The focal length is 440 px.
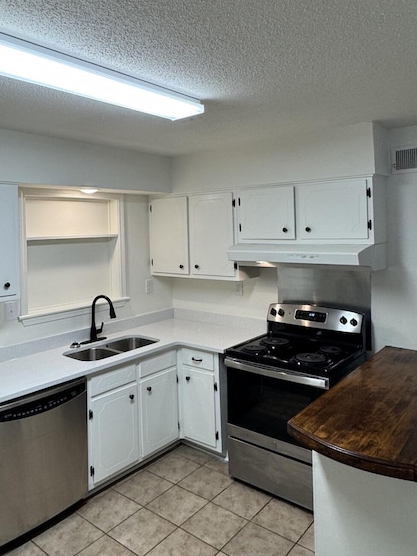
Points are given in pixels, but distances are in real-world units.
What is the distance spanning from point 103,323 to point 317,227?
1.91 m

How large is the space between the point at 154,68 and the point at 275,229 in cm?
178

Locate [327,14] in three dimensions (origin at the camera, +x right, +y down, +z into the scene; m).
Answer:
(0.37, -0.81, 1.28)

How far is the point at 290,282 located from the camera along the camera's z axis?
348 cm

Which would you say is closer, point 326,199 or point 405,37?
point 405,37

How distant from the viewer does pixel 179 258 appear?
12.7 ft

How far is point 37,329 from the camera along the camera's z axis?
128 inches

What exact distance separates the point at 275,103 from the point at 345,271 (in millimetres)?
1467

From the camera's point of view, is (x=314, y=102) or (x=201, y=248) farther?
(x=201, y=248)

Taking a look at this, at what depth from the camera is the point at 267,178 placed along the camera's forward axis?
10.6 feet

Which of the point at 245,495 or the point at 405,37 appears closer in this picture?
the point at 405,37

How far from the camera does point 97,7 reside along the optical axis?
118 centimetres

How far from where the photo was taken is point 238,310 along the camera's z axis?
12.8 feet

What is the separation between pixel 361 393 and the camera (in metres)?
2.36

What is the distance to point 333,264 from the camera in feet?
9.29

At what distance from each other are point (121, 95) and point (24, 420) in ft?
6.17

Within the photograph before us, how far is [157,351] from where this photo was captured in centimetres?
338

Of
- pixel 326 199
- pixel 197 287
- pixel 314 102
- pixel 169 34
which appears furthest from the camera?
pixel 197 287

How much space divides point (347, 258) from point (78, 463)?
83.3 inches

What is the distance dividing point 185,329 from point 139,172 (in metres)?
1.41

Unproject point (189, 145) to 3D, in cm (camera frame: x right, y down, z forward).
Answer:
(-14, -101, 324)

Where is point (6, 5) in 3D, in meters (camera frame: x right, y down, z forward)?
(-0.57, -0.77, 1.15)

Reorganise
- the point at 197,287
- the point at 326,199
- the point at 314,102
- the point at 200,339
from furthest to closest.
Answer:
the point at 197,287
the point at 200,339
the point at 326,199
the point at 314,102
